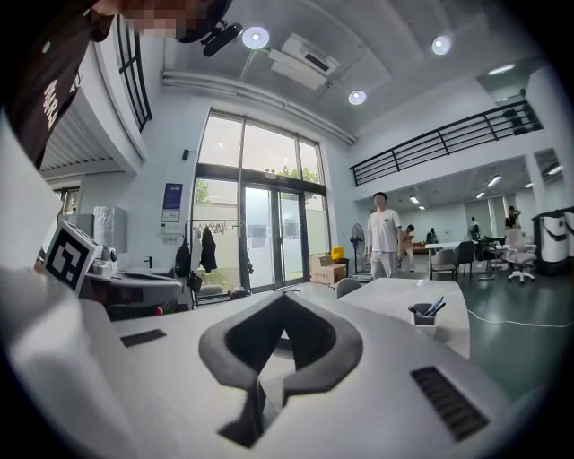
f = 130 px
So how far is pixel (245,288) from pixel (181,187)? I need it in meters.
2.209 m
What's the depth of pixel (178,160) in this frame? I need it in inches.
74.5 in
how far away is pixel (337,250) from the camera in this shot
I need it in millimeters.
3421 mm
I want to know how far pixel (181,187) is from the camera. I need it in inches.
75.1 in
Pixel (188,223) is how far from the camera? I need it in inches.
77.6 in
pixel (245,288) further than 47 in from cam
yes
